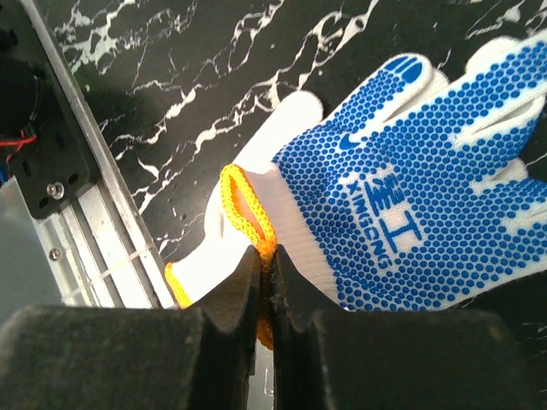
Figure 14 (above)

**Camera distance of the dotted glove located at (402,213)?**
7.0 inches

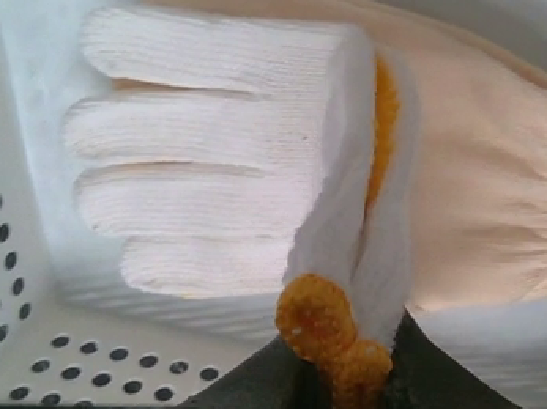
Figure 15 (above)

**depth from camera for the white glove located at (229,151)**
8.6 inches

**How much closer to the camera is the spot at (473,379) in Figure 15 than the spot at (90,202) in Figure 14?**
7.1 inches

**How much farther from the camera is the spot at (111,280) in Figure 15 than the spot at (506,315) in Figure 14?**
5.1 inches

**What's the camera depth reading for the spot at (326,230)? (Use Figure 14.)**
7.1 inches

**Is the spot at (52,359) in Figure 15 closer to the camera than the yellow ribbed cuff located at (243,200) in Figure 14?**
no

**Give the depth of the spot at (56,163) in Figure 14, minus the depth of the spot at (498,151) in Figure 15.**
2.5 inches

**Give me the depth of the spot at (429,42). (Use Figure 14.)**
7.7 inches

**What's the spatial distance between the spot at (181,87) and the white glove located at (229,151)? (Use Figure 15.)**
1.0 inches

